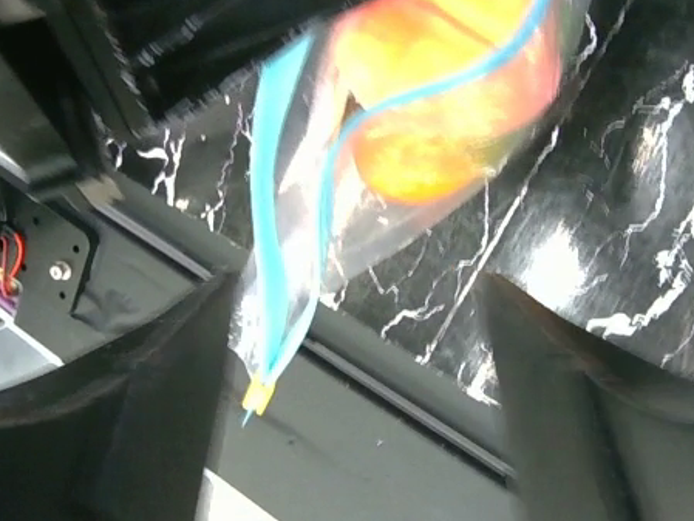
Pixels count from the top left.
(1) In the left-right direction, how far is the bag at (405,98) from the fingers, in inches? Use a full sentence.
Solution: The horizontal offset in the image from the tool tip to the bag at (405,98) is 0.5 inches to the right.
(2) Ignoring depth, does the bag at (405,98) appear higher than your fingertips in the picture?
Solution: Yes.
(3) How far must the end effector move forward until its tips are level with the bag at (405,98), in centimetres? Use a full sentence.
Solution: The bag at (405,98) lies ahead of the gripper tips, along the gripper axis, by 5.7 centimetres.
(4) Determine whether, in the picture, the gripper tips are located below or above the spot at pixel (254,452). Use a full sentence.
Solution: In the picture, the gripper tips are above the spot at pixel (254,452).
